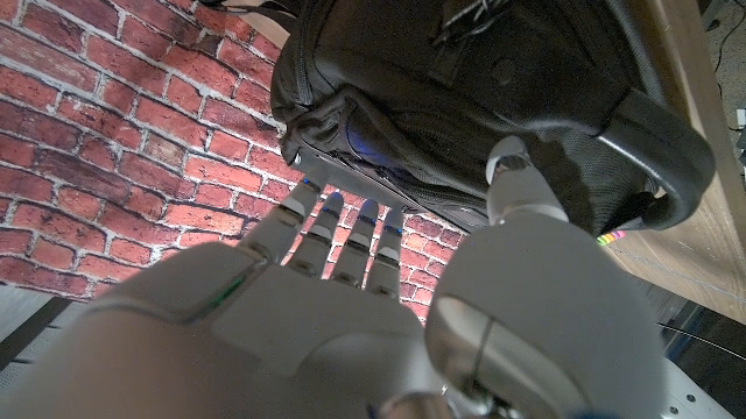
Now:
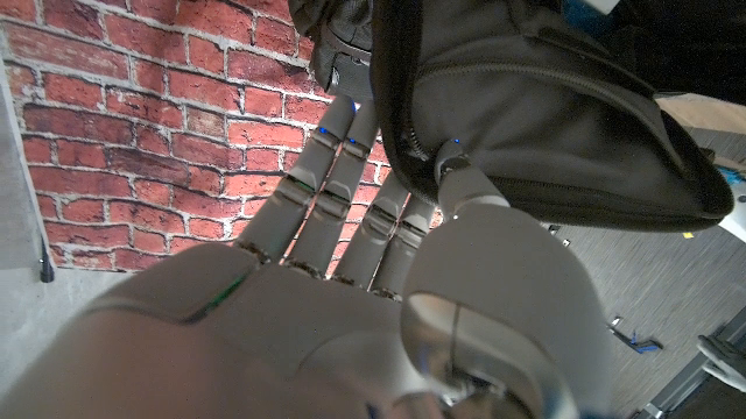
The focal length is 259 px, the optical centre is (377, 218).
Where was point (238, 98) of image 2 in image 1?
[205, 137]
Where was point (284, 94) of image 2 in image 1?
[252, 144]
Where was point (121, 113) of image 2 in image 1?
[72, 120]
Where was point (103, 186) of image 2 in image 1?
[17, 185]
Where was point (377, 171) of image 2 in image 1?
hidden
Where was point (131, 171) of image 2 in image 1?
[60, 177]
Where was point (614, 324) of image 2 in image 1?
hidden
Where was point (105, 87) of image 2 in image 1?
[63, 93]
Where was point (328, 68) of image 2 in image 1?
[293, 152]
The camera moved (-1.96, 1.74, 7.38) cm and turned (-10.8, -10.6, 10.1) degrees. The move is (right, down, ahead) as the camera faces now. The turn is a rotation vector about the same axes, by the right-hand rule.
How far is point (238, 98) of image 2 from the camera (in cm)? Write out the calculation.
Match in image 1: (205, 137)
Lens distortion: small, but non-square pixels can throw off triangulation
Depth ≈ 61.6 cm
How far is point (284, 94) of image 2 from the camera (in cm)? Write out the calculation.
Match in image 1: (252, 144)
Lens distortion: small, but non-square pixels can throw off triangulation
Depth ≈ 65.7 cm
